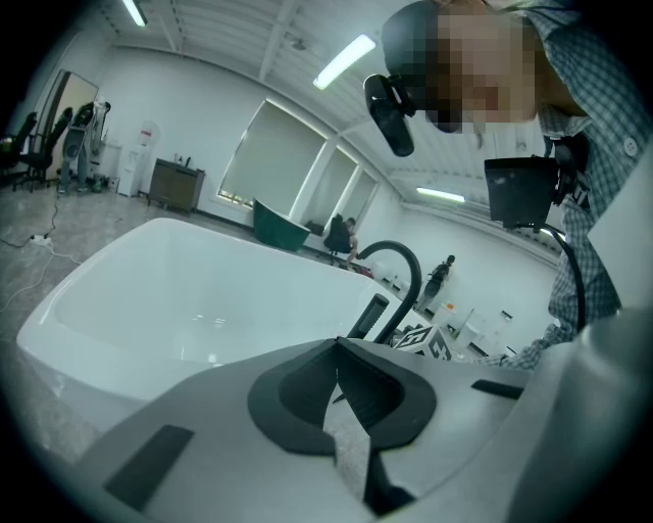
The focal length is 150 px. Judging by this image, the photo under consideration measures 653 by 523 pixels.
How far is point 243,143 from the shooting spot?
96.34 inches

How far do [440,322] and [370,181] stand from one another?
4.071 meters

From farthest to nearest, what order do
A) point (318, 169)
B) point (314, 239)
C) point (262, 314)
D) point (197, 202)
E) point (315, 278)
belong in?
point (314, 239) → point (318, 169) → point (197, 202) → point (315, 278) → point (262, 314)

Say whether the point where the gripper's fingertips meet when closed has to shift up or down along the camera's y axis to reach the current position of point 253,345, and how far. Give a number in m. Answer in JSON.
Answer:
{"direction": "down", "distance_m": 0.425}

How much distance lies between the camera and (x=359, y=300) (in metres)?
1.385

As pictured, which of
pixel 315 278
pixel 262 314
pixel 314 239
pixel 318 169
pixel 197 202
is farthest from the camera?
pixel 314 239

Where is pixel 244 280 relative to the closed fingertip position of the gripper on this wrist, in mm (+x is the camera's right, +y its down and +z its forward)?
(-500, 56, 683)

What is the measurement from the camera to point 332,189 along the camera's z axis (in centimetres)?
374.2

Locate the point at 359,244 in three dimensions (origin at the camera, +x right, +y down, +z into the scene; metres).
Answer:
(0.865, -0.505, 4.676)

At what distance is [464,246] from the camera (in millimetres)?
3282

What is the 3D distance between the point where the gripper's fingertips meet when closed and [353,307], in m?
1.319

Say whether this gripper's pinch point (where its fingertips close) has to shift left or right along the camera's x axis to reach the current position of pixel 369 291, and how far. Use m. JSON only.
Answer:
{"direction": "right", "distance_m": 0.345}

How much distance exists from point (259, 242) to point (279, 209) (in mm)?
1084

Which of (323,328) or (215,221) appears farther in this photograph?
(215,221)

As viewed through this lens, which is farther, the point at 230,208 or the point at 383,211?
the point at 383,211

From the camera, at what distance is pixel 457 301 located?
3.185 metres

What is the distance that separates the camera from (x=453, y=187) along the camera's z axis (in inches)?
112.50

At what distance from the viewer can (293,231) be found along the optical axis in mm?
2964

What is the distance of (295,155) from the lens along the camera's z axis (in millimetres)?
3039

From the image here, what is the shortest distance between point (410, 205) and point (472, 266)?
8.267ft

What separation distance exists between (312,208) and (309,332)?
10.685ft

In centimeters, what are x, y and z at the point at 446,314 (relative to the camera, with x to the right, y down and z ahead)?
(251.7, 117.0, 281.6)

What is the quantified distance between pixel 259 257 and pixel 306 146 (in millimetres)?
3442

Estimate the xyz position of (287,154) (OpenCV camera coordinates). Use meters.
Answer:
(-0.991, -2.369, 2.952)

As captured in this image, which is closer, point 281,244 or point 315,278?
point 315,278

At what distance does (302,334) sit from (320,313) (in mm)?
214

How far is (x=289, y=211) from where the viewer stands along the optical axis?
3.561 metres
